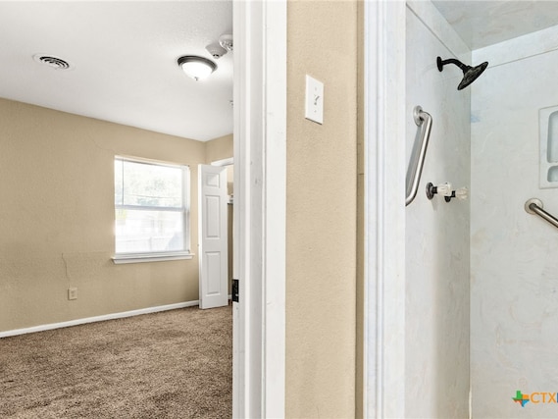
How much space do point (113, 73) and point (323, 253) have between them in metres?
2.79

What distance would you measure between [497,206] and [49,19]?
283cm

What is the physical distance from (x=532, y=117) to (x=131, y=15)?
7.57 feet

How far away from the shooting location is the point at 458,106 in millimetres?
1816

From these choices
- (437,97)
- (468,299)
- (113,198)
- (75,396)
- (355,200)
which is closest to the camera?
(355,200)

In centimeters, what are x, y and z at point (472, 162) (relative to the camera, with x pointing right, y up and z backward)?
(108, 26, -198)

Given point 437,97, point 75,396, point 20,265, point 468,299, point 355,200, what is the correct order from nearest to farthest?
point 355,200 < point 437,97 < point 468,299 < point 75,396 < point 20,265

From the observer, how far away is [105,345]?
3287 millimetres

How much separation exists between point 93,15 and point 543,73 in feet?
8.24

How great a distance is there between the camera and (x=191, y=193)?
5087mm

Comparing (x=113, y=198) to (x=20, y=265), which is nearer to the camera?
(x=20, y=265)

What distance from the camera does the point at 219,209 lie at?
5.01 m

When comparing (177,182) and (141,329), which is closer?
(141,329)

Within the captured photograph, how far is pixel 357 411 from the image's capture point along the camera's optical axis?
1.02 meters

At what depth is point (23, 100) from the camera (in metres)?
3.62

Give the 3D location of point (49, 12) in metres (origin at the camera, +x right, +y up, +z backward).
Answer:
(-1.35, 1.16, -2.12)

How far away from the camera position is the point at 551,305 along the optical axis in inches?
67.9

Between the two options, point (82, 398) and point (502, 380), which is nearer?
point (502, 380)

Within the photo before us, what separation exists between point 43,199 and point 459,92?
3.99 metres

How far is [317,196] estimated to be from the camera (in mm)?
924

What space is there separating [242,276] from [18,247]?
3.82 metres

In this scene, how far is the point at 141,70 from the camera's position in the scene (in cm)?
290

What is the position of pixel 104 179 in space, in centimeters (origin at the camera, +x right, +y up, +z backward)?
(-207, 36, -426)
